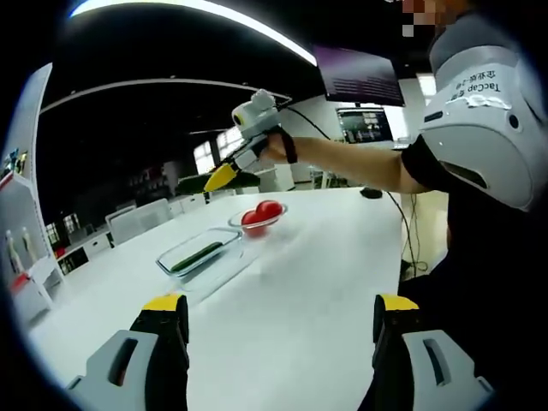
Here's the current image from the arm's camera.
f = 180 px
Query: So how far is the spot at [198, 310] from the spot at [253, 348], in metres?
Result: 0.131 metres
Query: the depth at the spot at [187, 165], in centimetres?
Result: 387.6 centimetres
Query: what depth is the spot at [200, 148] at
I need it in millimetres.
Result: 4213 millimetres
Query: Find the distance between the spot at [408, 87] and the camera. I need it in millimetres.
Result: 2697 millimetres
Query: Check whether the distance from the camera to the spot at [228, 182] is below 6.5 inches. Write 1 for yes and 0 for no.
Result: 0
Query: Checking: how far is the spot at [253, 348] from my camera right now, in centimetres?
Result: 16.7 centimetres
